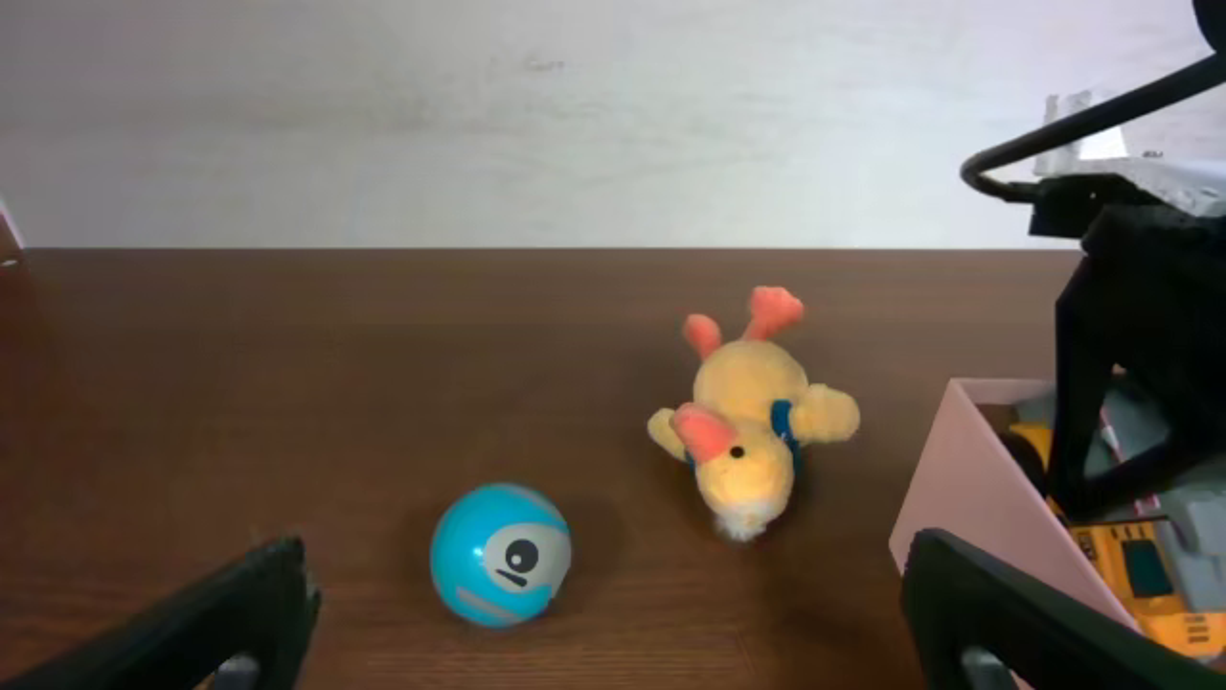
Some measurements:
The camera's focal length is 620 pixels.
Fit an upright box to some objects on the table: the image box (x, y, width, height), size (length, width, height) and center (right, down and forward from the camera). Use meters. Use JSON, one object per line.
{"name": "blue ball", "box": [431, 483, 140, 144], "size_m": [0.053, 0.039, 0.058], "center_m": [-0.045, 0.096, 0.258]}

